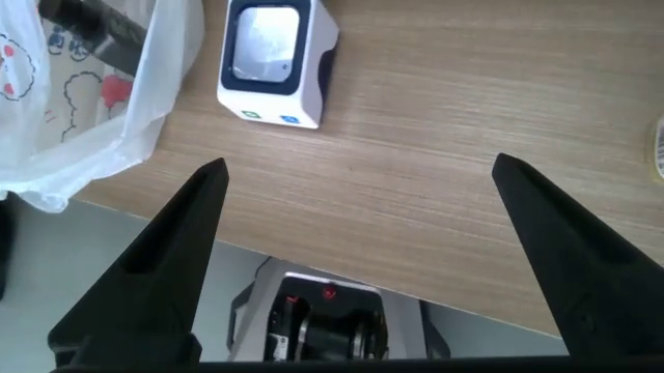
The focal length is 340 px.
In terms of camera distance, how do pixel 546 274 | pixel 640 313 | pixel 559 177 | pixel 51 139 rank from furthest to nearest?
1. pixel 51 139
2. pixel 559 177
3. pixel 546 274
4. pixel 640 313

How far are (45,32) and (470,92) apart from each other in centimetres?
47.0

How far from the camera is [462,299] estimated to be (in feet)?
0.957

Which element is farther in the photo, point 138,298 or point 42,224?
point 42,224

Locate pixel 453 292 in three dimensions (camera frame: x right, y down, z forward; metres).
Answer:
(0.107, 0.094, 0.294)

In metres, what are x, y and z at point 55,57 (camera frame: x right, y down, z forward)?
(-0.325, -0.150, 0.401)

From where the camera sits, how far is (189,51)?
1.306 ft

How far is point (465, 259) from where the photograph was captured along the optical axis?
0.295 m

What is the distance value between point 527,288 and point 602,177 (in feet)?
0.358

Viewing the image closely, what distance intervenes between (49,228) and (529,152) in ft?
5.883

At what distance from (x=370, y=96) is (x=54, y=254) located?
164.4cm

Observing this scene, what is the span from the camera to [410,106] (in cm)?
32.7

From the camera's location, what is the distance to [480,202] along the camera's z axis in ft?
0.978

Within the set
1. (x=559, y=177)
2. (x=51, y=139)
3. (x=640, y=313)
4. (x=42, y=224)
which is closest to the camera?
(x=640, y=313)

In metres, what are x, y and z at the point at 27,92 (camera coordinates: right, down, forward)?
(-0.331, -0.100, 0.370)

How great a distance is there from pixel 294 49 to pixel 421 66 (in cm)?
12.4

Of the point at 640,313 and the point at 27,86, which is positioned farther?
the point at 27,86

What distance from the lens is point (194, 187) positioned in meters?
0.106

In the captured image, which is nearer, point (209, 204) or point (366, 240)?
point (209, 204)

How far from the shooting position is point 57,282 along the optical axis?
4.545 feet

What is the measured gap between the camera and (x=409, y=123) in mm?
325

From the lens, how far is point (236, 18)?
1.021 feet

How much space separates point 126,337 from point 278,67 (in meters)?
0.272
